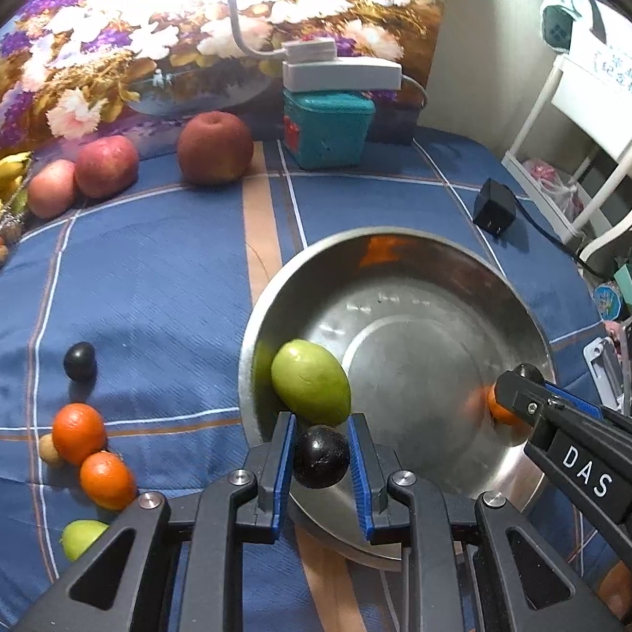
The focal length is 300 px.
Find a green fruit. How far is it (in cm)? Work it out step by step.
Pixel: (308, 378)
Edges: (287, 405), (338, 362)
Size in the image = sqrt((338 - 287)^2 + (405 - 362)^2) = 67 px
Actual size: about 3.6 cm
Distance = focal length * actual size / size in the image = 300 * 3.6 / 67 = 16.1 cm
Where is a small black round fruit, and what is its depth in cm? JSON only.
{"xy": [322, 457], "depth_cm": 10.0}
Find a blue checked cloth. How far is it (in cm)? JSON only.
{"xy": [151, 275], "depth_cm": 19.8}
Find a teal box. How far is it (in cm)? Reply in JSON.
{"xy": [327, 126], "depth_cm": 22.6}
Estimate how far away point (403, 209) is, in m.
0.264
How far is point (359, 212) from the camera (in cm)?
25.0
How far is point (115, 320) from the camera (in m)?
0.180
